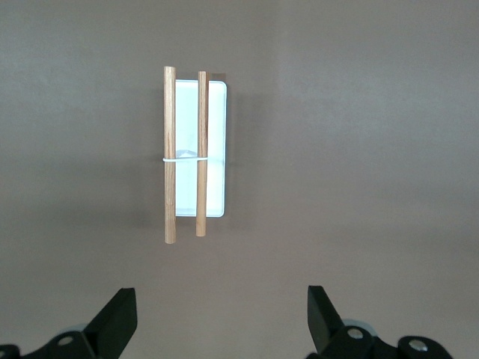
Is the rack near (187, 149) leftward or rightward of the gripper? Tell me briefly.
Looks like left.
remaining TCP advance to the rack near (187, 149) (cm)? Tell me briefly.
34.9 cm more.
